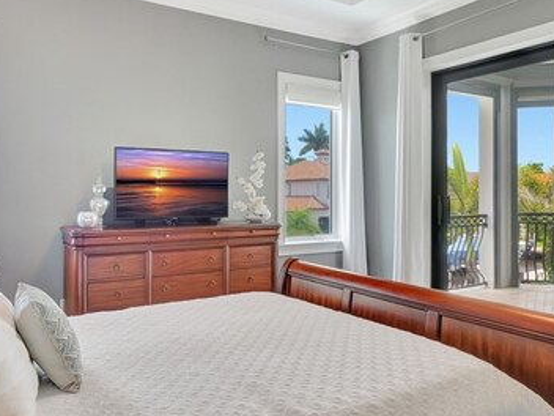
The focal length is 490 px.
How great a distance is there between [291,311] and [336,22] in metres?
3.43

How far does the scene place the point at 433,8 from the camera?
4.23 metres

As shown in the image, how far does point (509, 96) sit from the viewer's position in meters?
4.01

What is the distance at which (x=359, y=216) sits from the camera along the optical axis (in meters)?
4.86

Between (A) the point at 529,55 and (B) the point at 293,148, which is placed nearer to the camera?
(A) the point at 529,55

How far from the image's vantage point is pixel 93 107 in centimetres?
381

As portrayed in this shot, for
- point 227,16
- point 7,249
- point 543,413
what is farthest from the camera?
point 227,16

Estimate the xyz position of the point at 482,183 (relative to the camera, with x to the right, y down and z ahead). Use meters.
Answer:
(1.79, -0.22, 4.23)

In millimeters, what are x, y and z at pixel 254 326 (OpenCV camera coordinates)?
(-92, 480, 1985)

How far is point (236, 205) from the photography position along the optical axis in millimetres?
4433

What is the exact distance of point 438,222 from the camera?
4525 millimetres

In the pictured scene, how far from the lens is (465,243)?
14.5ft

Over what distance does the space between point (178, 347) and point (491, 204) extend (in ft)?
10.8

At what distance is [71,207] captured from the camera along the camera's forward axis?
3.74 metres

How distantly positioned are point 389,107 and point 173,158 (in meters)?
2.18

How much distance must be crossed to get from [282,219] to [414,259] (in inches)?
50.3

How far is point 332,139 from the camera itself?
16.8 feet

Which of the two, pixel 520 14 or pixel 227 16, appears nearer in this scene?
pixel 520 14

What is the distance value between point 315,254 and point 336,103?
1561 millimetres

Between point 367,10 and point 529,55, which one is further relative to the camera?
point 367,10

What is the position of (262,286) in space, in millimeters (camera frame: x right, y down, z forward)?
(-123, 643, 4058)

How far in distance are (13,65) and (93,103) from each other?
1.94ft

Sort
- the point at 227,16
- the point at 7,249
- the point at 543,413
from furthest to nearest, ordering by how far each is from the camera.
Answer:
the point at 227,16, the point at 7,249, the point at 543,413
